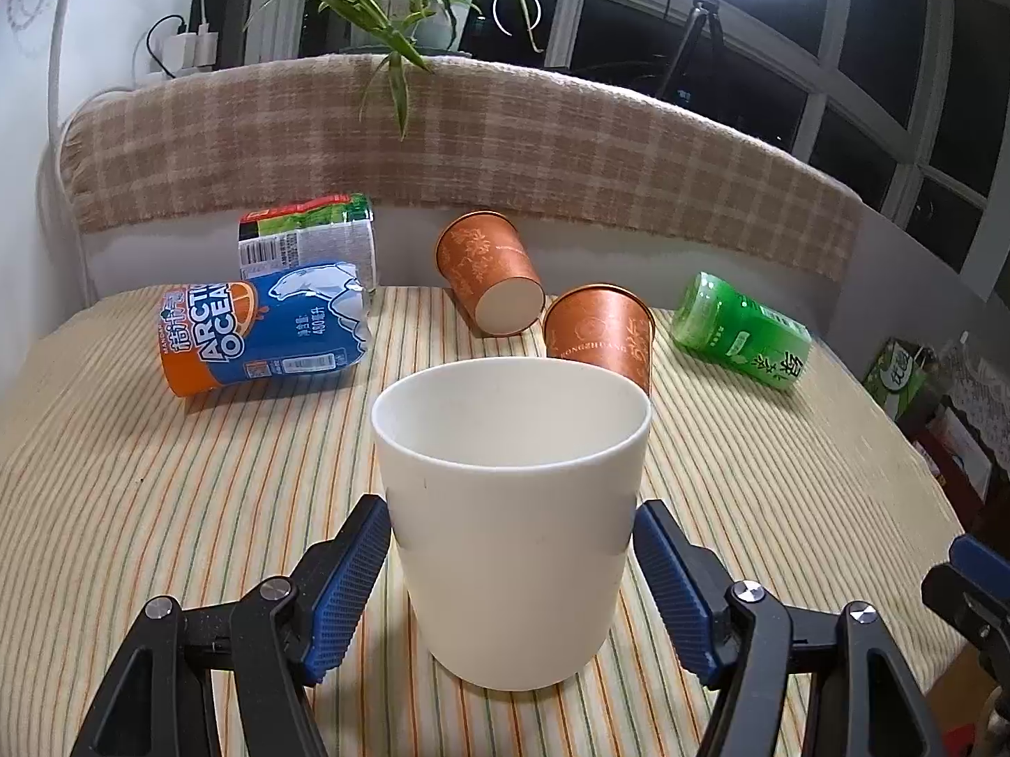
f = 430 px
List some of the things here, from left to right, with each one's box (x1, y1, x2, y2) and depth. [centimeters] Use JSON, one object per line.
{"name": "plaid blanket", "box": [61, 55, 862, 282], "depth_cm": 31.2}
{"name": "brown paper cup", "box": [436, 211, 545, 337], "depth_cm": 28.9}
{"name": "brown paper cup", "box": [543, 284, 656, 394], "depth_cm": 22.9}
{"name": "green plastic bottle", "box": [671, 272, 812, 390], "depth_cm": 31.0}

